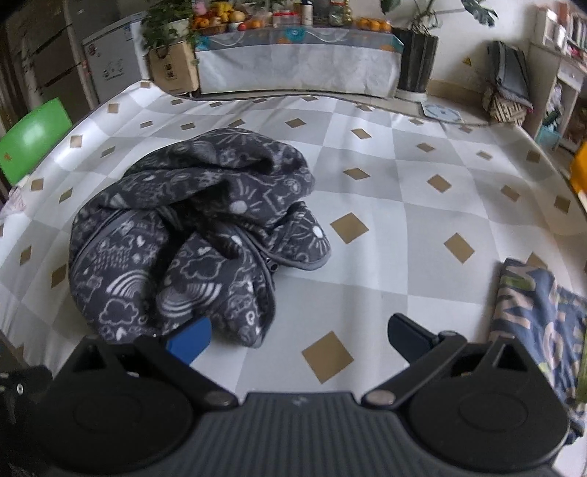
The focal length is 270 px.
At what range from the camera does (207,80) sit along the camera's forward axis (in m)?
1.41

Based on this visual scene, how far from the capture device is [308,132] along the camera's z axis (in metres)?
0.63

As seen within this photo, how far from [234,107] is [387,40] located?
1.02 meters

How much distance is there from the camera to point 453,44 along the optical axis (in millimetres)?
1195

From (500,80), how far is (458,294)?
1.73 metres

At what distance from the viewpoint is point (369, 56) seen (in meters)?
1.20

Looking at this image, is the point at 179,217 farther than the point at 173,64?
No

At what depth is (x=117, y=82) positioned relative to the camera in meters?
1.29

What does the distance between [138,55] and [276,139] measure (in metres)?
1.48

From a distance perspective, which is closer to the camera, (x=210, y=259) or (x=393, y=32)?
(x=210, y=259)

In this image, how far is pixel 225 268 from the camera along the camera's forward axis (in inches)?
10.60

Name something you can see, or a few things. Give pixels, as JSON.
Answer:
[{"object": "folded blue garment", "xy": [539, 316]}]

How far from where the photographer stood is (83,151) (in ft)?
1.98

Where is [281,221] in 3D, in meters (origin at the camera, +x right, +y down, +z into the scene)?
(-0.021, -0.038, 0.322)

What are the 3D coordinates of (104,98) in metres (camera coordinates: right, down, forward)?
(-1.436, -1.145, 1.384)

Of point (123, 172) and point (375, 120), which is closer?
point (123, 172)

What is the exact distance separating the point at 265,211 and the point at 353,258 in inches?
5.51

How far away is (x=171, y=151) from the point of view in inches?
10.22
